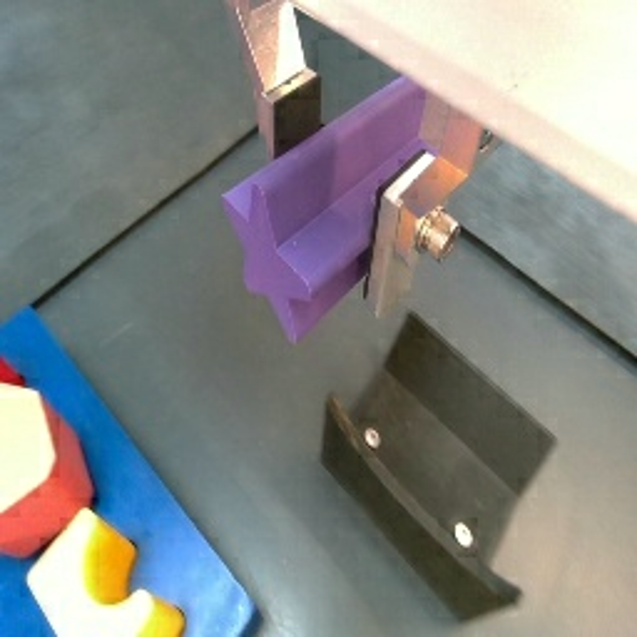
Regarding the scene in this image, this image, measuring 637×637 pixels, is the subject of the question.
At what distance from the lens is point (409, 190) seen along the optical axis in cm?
10.8

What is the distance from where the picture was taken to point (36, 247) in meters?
0.332

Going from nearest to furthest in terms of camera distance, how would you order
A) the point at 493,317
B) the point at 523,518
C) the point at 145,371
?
the point at 523,518 < the point at 145,371 < the point at 493,317

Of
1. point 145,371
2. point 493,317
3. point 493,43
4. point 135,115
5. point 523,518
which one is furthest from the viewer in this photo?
point 135,115

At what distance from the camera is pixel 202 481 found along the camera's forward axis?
0.278 metres

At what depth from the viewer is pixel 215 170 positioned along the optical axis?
16.67 inches

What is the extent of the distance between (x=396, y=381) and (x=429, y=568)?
10.6 cm

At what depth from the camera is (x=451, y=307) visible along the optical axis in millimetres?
351

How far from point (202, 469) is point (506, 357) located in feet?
0.838

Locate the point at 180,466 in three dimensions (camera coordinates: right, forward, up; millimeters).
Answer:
(-95, 282, -79)

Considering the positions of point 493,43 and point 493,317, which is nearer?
point 493,43

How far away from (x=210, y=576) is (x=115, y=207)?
276 mm

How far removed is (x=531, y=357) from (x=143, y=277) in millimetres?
347

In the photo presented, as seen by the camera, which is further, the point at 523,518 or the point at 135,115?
the point at 135,115

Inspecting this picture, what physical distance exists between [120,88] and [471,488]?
0.397 m

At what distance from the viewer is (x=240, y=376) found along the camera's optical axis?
1.035 feet

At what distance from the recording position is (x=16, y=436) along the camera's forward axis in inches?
7.26

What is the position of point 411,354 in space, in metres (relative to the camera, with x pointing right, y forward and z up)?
(0.078, 0.302, -0.019)

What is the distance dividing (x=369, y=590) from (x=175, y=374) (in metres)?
0.189

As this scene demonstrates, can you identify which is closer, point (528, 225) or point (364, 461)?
point (364, 461)

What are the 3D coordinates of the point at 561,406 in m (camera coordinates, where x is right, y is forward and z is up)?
(0.201, 0.310, -0.052)

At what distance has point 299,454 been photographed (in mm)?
289

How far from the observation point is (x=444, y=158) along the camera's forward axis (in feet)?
0.359
